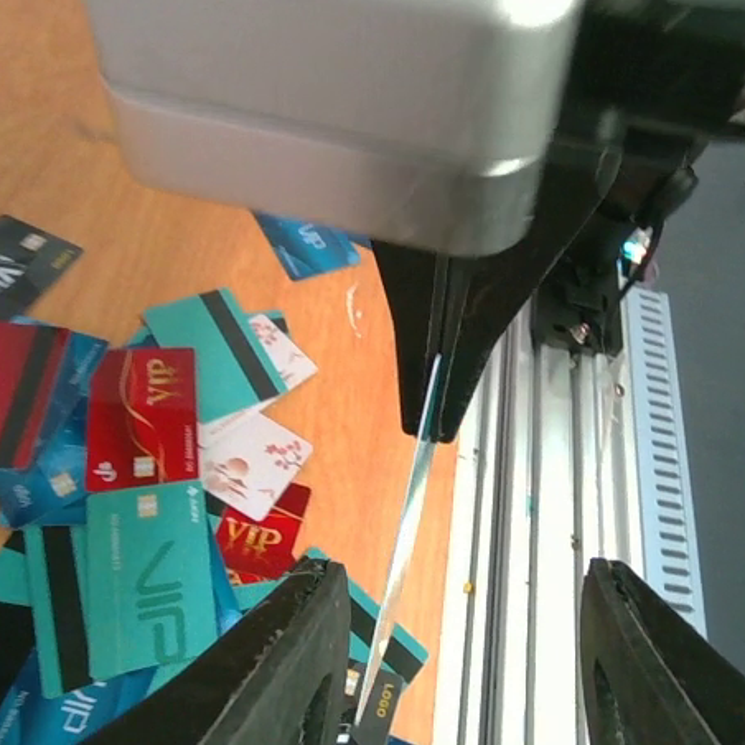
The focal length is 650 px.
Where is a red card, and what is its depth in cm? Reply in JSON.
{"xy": [142, 429], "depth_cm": 34.2}
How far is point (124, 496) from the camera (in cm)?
32.2
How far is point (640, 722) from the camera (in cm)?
7.1
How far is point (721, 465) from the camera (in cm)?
45.4
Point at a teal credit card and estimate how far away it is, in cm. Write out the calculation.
Location: (154, 615)
Endpoints: (138, 488), (155, 665)
Size in pixels = √((155 - 138)² + (665 - 488)²) = 178 px
Real size ≈ 8.5 cm
Depth = focal length × real size / size in pixels = 650 × 8.5 / 178 = 31.0 cm
